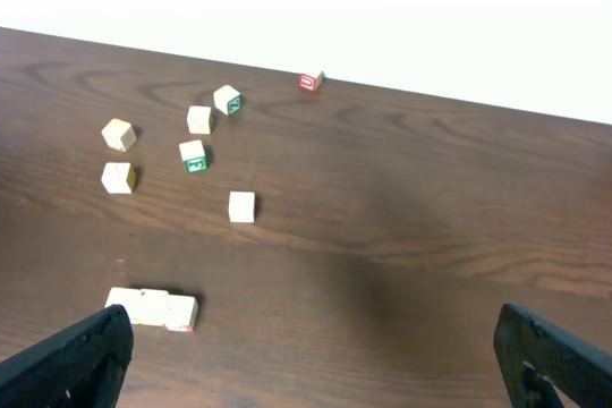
(1) Do you know how wide the whitish block at pixel x=118, y=132 is?
Options: 31 millimetres | 22 millimetres | 44 millimetres | 63 millimetres
Solution: 44 millimetres
(2) Who's closer to the camera, the red-edged block at pixel x=312, y=79 or the whitish block at pixel x=118, y=132?
Options: the red-edged block | the whitish block
Solution: the whitish block
